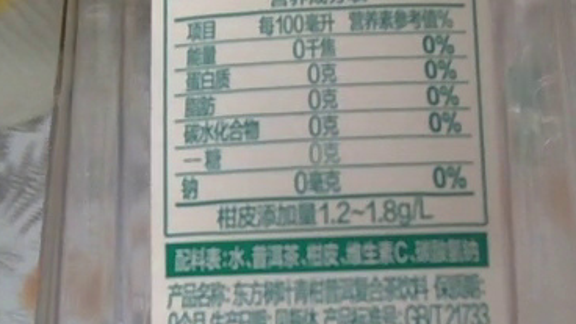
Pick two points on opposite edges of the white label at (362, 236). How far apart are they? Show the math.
Physical size ≈ 3.6 cm
Endpoints: (154, 239), (506, 235)
Size in the image = sqrt((506 - 154)^2 + (239 - 235)^2) = 352 px
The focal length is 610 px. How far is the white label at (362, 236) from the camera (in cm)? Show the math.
Distance from the camera = focal length * physical size / size in the image = 610 * 3.6 / 352 = 6.2 cm
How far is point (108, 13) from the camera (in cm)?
6.7
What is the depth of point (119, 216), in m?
0.06
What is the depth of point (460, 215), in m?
0.06
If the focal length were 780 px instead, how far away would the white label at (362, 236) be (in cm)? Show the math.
Distance from the camera = focal length * physical size / size in the image = 780 * 3.6 / 352 = 8.0 cm
